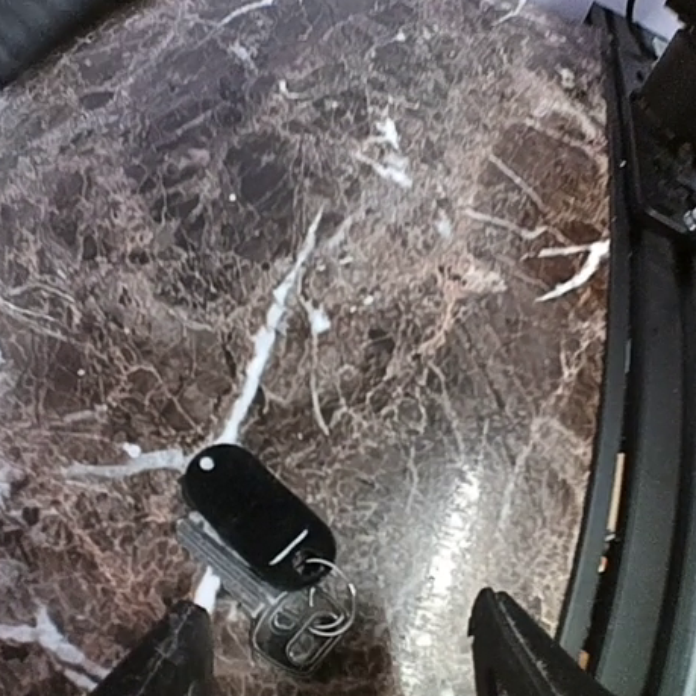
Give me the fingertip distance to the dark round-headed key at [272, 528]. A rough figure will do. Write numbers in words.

four centimetres

